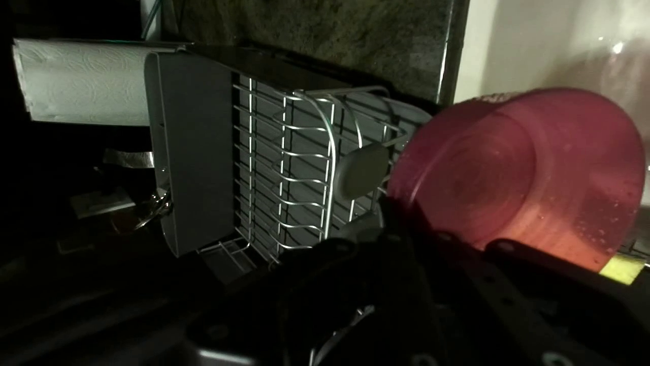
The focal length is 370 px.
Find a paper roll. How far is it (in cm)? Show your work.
Location: (86, 84)
Endpoints: (89, 124), (93, 43)
Size in pixels = √((93 - 89)² + (124 - 43)²) = 81 px
True size ≈ 13.2 cm
Depth = focal length · true size / size in pixels = 370 · 13.2 / 81 = 60.3 cm
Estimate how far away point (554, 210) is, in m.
0.193
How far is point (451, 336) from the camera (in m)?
0.087
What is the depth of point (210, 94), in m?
0.526
